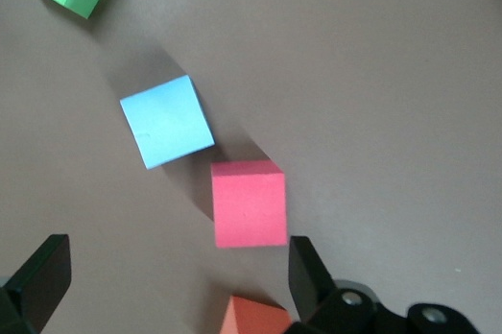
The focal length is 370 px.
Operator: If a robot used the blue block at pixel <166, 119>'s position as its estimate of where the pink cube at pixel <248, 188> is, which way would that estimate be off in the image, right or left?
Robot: left
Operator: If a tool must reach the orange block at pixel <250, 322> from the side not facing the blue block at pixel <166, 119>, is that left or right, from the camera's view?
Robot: right
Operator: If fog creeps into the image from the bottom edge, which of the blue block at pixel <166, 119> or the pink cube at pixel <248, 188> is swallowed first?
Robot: the pink cube
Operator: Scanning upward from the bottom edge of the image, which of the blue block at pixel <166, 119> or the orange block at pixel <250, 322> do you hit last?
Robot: the blue block
